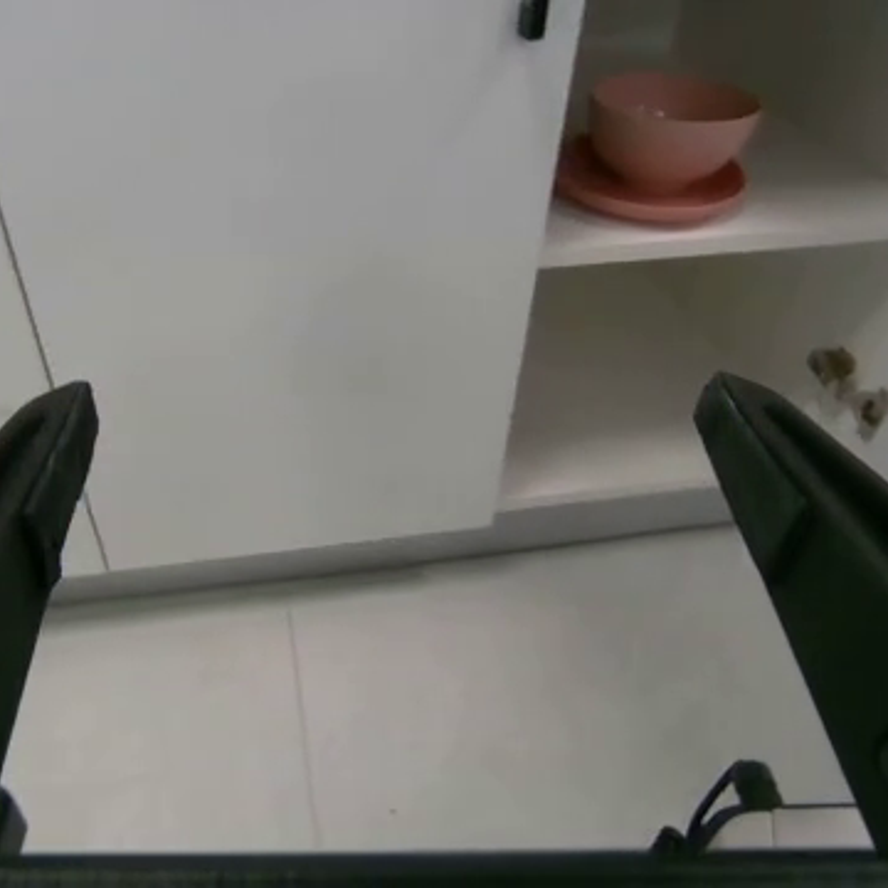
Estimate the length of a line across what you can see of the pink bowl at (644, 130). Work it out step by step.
Physical size ~ 12.9 cm
Edge pixels: (590, 121), (744, 147)
Size in the image = sqrt((744 - 590)**2 + (147 - 121)**2) = 156 px
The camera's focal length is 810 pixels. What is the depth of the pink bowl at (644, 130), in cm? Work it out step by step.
Depth = focal length * physical size / size in the image = 810 * 12.9 / 156 = 67.0 cm
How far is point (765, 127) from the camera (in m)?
0.856
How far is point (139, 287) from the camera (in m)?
0.597
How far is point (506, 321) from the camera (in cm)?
67.6
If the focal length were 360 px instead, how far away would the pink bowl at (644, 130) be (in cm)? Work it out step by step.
Depth = focal length * physical size / size in the image = 360 * 12.9 / 156 = 29.8 cm
